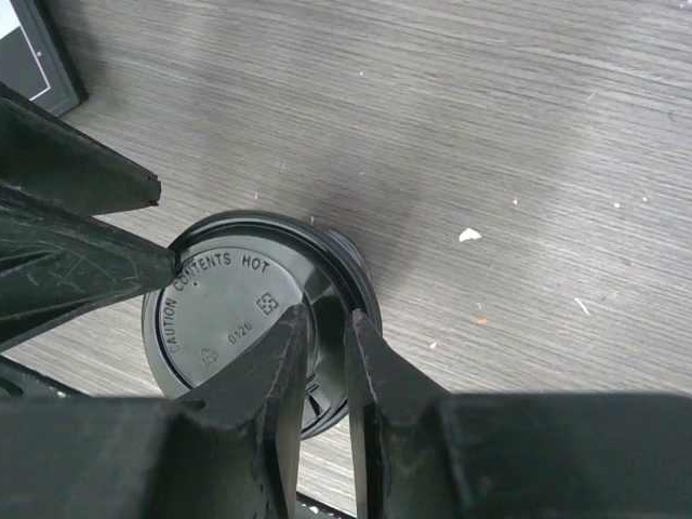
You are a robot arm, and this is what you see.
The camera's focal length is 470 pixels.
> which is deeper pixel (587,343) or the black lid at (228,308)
Farther: pixel (587,343)
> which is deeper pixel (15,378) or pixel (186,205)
Farther: pixel (15,378)
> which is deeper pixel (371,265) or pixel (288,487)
Farther: pixel (371,265)
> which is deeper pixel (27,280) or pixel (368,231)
Farther: pixel (368,231)
